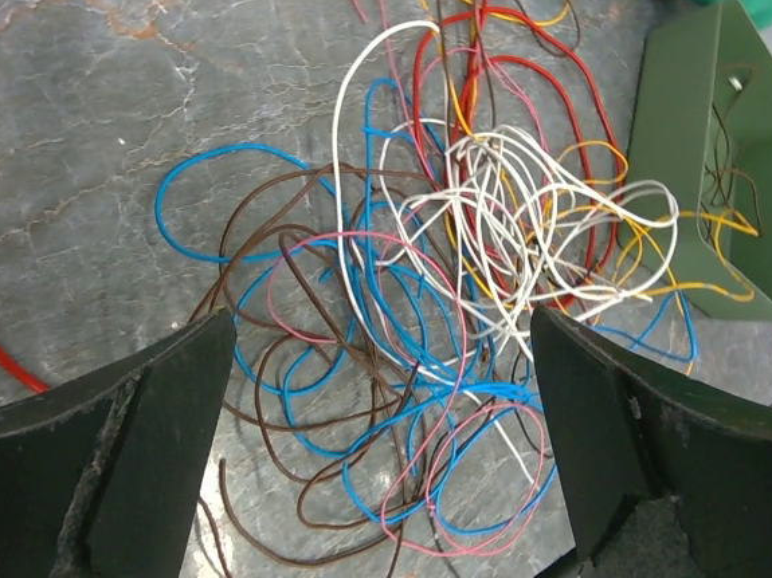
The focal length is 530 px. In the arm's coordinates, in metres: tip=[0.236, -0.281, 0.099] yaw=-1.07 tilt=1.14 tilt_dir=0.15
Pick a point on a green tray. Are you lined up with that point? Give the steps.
Green tray: pixel (709, 58)
Spot straight below the gripper: (260, 328)
Gap right in the picture: about 0.307 m
Gap up in the picture: about 0.191 m
Picture right, in the arm's axes = (cos(yaw), sin(yaw)) = (cos(-1.07), sin(-1.07)) = (0.480, -0.877)
Picture up, in the arm's axes = (-sin(yaw), cos(yaw)) = (0.877, 0.480)
Move = gap right * picture right + gap up * picture up = 0.307 * (0.480, -0.877) + 0.191 * (0.877, 0.480) = (0.315, -0.178) m
New position = tip + move = (0.236, -0.281) + (0.315, -0.178) = (0.551, -0.459) m
Distance to move = sqrt(0.315^2 + (-0.178)^2) = 0.362 m
Lined up (within 0.02 m)? 0.362 >= 0.02, so no
